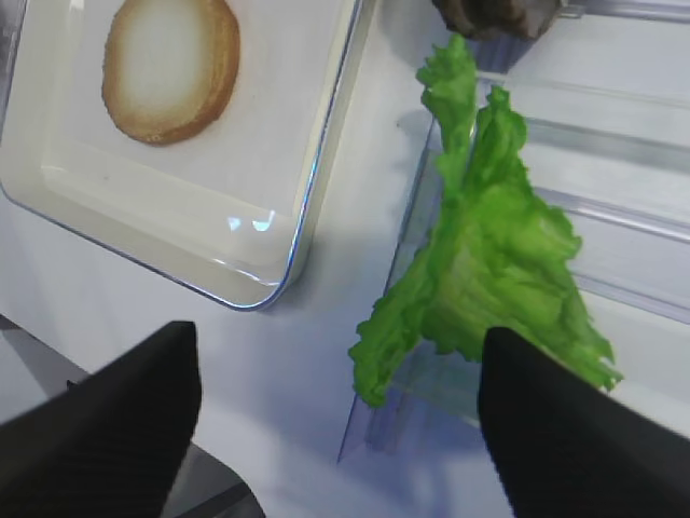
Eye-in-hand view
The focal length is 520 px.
Which way is the lettuce seen at (490, 270) from the fingertips, left or right, and how far in mm? Tell me briefly.
Answer: 42 mm right.
Based on the wrist camera, what up or down move of the end effector aligns it with the lettuce seen at (490, 270) in mm? Tell me briefly.
Answer: Roughly 5 mm up.
How much does the wrist need to advance for the fingertips to be even with the lettuce seen at (490, 270) in mm? Tell me briefly.
Answer: Approximately 34 mm.
